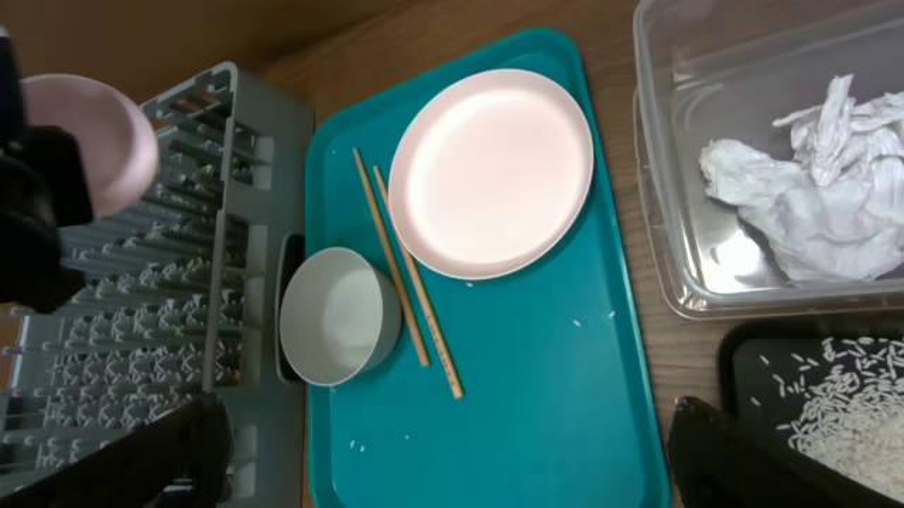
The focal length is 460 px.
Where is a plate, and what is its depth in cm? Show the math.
Pixel: (490, 174)
Endpoints: (412, 253), (569, 95)
Size in pixels = √((569 − 412)² + (253 − 95)²) = 223 px
True size ≈ 18.6 cm
Depth = focal length × true size ÷ size in pixels = 460 × 18.6 ÷ 223 = 38.4 cm
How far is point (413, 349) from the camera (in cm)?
40.7
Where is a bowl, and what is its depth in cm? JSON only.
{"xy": [341, 312], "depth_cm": 45.3}
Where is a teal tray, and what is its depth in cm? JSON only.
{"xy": [544, 442], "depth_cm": 33.9}
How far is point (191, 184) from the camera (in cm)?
56.0
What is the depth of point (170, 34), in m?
0.563
